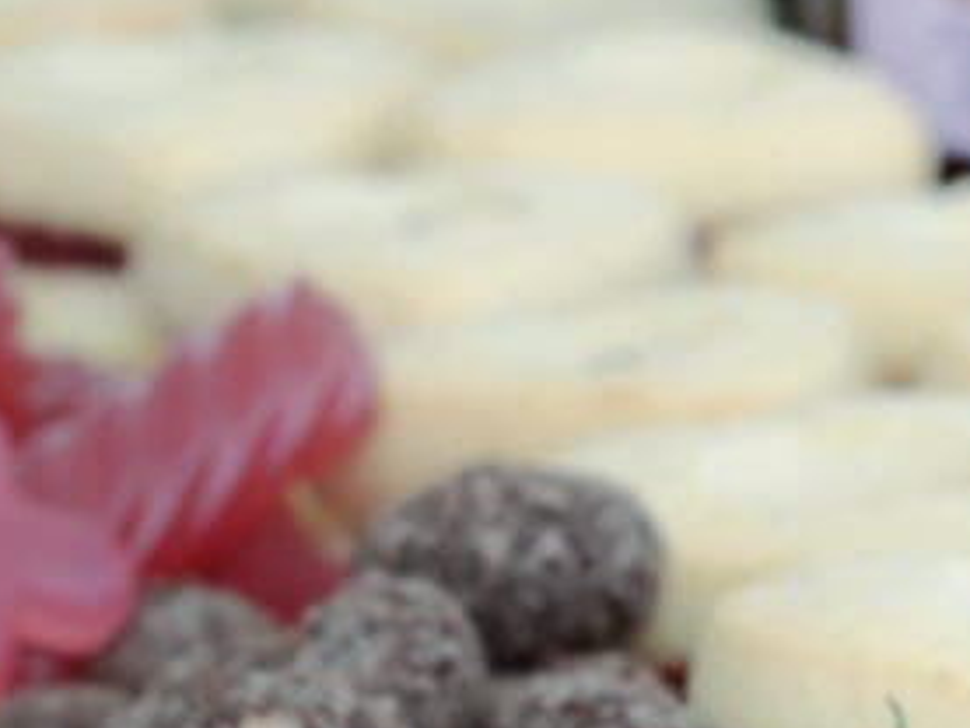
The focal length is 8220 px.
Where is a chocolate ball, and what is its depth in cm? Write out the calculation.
Location: (527, 558)
Endpoints: (376, 519), (656, 589)
Apparent span = √((656 − 376)² + (589 − 519)²) = 289 px
Physical span ≈ 2.3 cm
Depth = focal length × physical span ÷ apparent span = 8220 × 2.3 ÷ 289 = 65.4 cm
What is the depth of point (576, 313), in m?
0.718
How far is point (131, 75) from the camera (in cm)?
77.5
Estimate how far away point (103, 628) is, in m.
0.656
